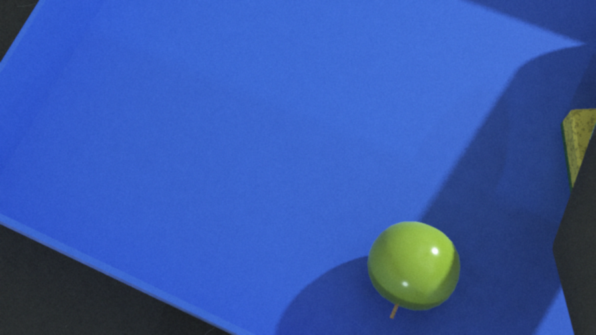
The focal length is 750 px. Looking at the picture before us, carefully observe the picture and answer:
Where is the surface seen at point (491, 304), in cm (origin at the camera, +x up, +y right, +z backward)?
(-9.7, 13.8, -53.6)

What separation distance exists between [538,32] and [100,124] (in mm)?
355

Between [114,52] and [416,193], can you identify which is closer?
[416,193]

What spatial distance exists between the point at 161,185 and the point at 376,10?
8.74 inches

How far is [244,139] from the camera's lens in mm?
583

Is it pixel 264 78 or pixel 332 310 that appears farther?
pixel 264 78

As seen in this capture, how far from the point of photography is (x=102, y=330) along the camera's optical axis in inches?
21.54

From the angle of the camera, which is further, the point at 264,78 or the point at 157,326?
the point at 264,78

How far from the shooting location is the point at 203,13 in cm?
61.9

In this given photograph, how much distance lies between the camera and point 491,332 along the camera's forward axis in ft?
1.740

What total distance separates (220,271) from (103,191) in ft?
0.365

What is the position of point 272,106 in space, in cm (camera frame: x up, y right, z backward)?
(4.8, -2.0, -59.1)

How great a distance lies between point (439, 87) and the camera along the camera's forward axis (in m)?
0.589

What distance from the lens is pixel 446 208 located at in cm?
55.9

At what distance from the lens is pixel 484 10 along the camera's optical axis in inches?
23.89

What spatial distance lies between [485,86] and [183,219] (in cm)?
25.5

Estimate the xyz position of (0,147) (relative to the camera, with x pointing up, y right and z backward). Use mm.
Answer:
(15, -225, -569)

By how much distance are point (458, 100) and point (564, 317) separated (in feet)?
0.587

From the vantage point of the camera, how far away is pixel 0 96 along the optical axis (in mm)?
543

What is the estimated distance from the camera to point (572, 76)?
0.586 meters

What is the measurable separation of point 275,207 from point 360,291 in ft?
0.294
